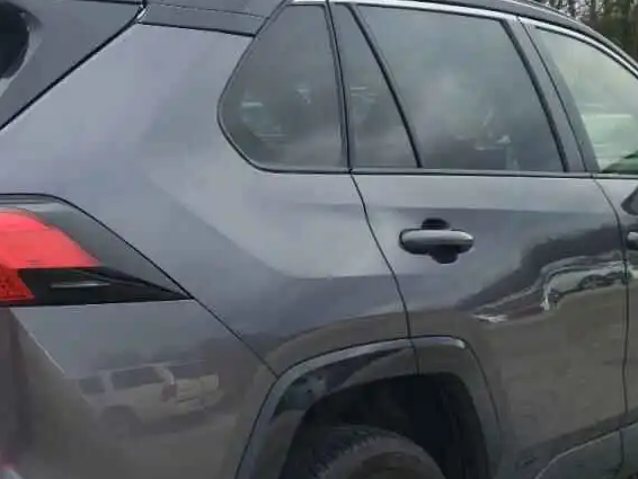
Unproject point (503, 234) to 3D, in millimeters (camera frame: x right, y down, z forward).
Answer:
(452, -6, 2735)

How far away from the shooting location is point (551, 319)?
113 inches

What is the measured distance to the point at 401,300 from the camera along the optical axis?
7.75 ft

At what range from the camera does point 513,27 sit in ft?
10.7

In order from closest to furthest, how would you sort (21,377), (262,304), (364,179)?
(21,377) < (262,304) < (364,179)

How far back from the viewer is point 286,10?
2.44 meters

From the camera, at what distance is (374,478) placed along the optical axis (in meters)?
2.31

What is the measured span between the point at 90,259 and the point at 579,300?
165 centimetres

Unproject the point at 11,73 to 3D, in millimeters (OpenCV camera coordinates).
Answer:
(-556, -301, 1906)

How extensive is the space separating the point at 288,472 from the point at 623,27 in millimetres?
46972

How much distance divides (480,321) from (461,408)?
0.21m

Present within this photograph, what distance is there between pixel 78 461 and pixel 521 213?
1507mm

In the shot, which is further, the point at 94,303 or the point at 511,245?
the point at 511,245

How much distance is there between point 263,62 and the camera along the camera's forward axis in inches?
91.3

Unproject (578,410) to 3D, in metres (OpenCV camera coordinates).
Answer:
(0.72, 0.49, 3.06)

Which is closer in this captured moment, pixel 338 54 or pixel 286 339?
pixel 286 339

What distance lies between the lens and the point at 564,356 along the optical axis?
2.96m

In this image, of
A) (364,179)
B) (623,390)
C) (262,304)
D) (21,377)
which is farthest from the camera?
(623,390)

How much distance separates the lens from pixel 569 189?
10.2 feet

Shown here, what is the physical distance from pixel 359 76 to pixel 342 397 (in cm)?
77

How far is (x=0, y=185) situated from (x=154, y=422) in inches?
19.2

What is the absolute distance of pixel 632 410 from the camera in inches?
133

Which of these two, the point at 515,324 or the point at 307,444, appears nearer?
the point at 307,444
